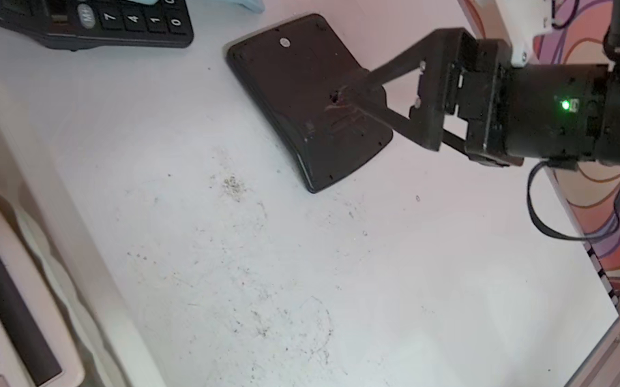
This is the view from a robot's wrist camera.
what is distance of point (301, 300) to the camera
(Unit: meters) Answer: 0.382 m
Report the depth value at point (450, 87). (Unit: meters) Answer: 0.279 m
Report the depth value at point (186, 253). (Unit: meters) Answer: 0.356 m
